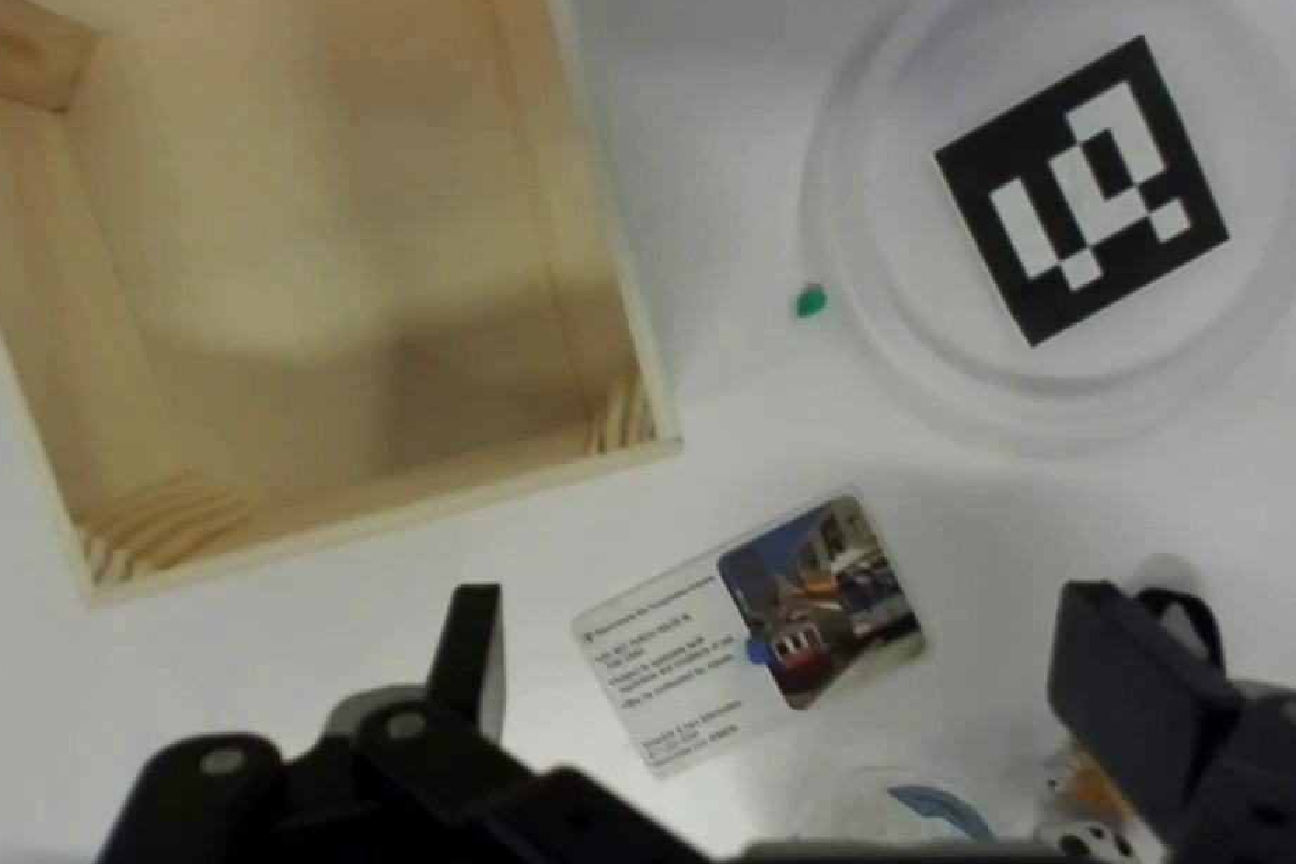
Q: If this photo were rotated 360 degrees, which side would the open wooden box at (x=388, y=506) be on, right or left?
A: left
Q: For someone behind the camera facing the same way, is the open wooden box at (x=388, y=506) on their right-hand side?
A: no
